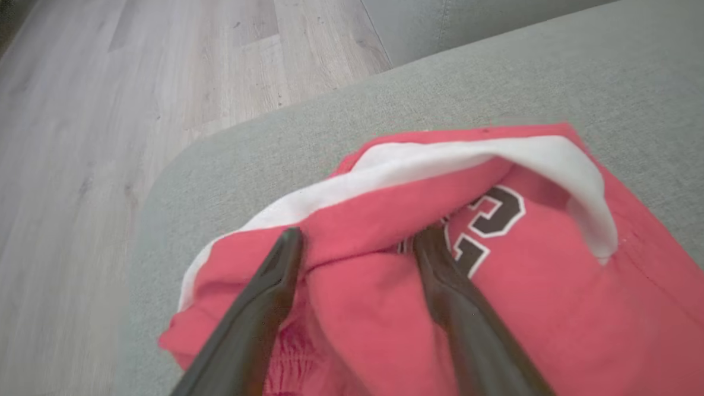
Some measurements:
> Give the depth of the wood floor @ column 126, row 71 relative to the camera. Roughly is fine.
43 inches.
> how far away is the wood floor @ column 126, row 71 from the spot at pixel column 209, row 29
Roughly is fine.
14 inches.
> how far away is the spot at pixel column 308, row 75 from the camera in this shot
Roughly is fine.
34 inches.
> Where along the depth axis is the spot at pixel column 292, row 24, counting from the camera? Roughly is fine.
39 inches.
